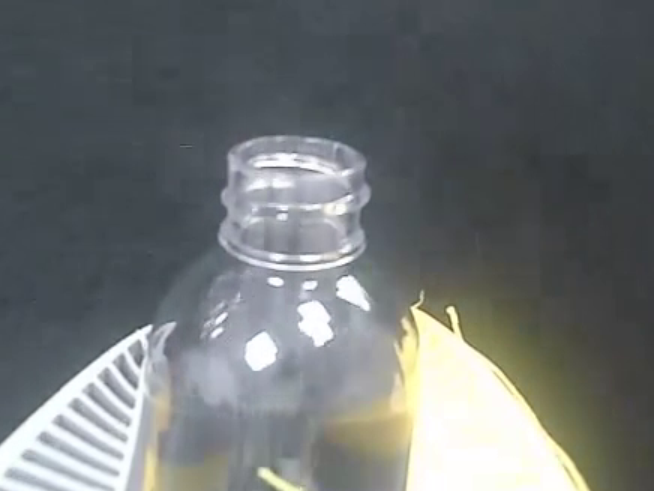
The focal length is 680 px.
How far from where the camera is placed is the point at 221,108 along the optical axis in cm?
23.1

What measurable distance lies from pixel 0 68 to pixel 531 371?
0.652 feet

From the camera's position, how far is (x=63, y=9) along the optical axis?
23.0 cm

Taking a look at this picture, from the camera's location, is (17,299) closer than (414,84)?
Yes

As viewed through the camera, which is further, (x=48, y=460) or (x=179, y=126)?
(x=179, y=126)

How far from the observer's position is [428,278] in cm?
22.7

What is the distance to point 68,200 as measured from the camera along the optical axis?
8.31 inches

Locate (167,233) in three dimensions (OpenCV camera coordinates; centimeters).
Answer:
(-5.1, -0.4, 21.4)

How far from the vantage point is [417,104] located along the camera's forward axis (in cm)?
24.8

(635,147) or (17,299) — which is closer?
(17,299)

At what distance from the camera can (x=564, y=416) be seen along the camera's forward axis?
22.0cm

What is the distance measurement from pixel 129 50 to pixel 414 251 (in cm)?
11.8

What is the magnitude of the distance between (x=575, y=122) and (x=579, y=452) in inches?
4.60

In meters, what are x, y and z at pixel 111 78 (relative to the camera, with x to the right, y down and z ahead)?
(-0.072, -0.056, 0.225)

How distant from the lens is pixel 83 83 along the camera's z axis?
0.223 meters

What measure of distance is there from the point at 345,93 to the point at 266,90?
0.093 feet

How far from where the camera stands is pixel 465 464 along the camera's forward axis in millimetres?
95
